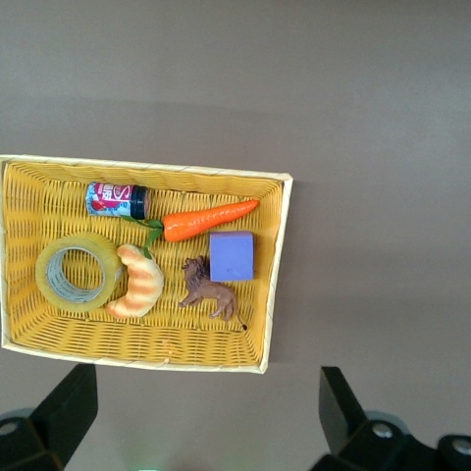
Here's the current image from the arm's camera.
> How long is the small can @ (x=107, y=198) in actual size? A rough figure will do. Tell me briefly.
85mm or so.
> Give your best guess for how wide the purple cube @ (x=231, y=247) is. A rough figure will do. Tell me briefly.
58mm
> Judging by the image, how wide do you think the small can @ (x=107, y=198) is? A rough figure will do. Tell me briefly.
42mm or so.
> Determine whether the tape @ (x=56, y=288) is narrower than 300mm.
yes
